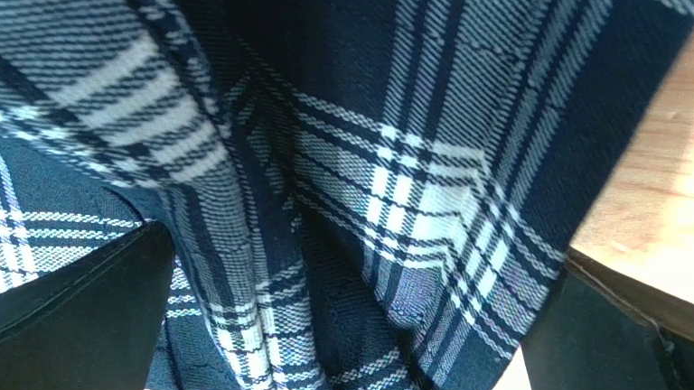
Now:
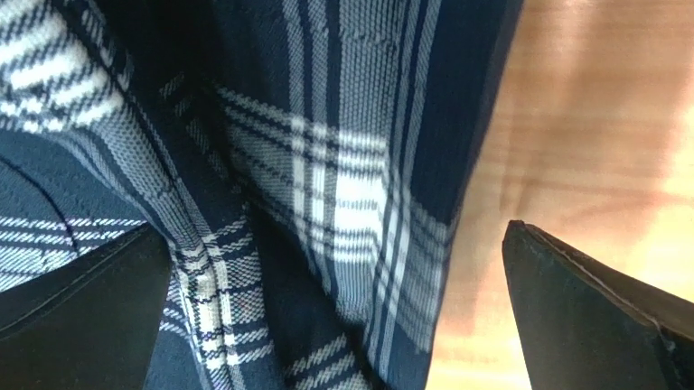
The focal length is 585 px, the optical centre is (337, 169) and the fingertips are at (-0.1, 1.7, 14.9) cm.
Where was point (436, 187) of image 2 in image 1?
[558, 207]
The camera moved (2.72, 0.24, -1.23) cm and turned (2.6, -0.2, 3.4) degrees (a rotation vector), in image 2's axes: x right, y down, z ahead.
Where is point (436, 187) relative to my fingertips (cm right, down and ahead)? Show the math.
Match in image 1: (558, 207)
Lens distortion: small
Without the rotation = (558, 207) rotated by (-2.6, 0.2, -3.4) degrees = (564, 220)
Disparity in x = 564 - 436 = 128 px
Pixels from centre = 564 - 337 = 227 px
Depth = (focal length × move right - pixels from centre × move ahead) / disparity = (585 × 2.72 - 227 × (-1.23)) / 128 = (1591.2 - (-279.21)) / 128 = 1870.41 / 128 = 14.6 cm
Right of the camera = (x - centre x) × depth / focal length = (436 - 337) × 14.6 / 585 = 2.5 cm
Down from the camera = (y - centre y) × depth / focal length = (187 - 169) × 14.6 / 585 = 0.4 cm
From the fingertips = (right, down, depth) - fingertips = (2.5, 0.4, 14.6) - (-0.1, 1.7, 14.9) = (2.6, -1.3, -0.3) cm
Between the fingers? maybe
